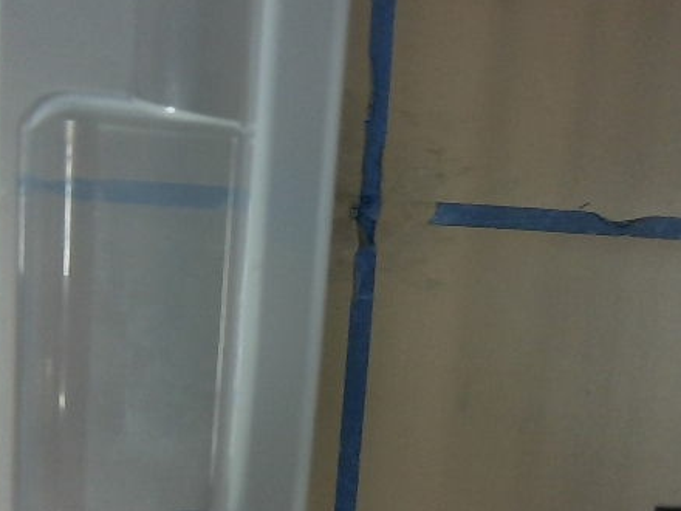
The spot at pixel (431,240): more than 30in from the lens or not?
No
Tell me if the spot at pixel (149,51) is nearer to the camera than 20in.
Yes
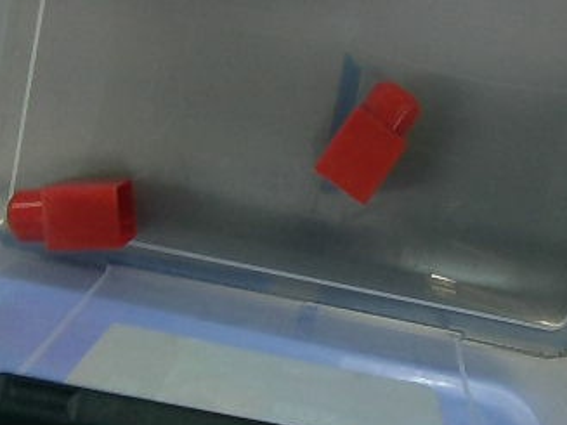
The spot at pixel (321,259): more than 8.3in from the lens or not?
Yes
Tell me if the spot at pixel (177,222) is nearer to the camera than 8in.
No
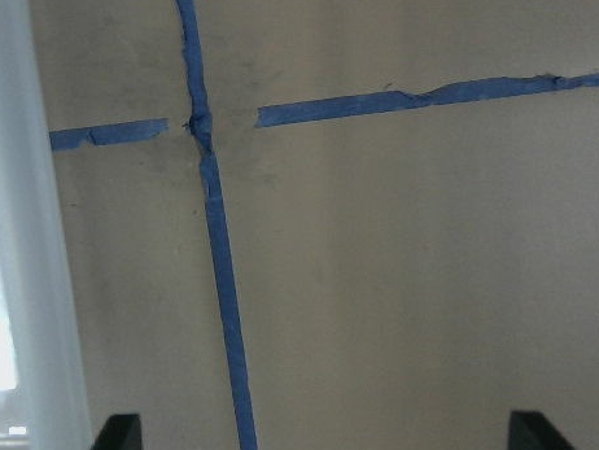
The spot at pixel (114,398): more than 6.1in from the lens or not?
Yes
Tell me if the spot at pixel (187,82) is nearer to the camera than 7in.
No
